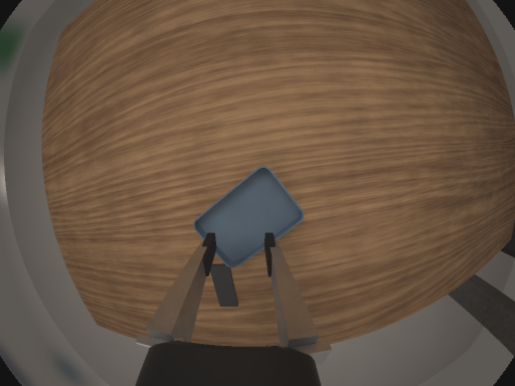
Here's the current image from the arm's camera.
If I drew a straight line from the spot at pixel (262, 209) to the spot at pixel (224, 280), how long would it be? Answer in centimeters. 11.2
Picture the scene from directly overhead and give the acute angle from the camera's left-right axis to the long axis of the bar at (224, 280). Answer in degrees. 83
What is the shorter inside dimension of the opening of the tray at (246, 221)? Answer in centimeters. 7.3
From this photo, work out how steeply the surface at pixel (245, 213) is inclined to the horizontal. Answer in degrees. 0
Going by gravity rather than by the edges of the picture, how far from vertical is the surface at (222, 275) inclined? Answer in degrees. 90
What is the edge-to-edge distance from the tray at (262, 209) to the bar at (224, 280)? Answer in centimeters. 0.4
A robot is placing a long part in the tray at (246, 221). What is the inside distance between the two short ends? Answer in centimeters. 11.0
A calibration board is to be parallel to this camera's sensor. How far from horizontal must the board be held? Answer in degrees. 9
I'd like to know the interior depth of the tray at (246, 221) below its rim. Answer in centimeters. 1.4
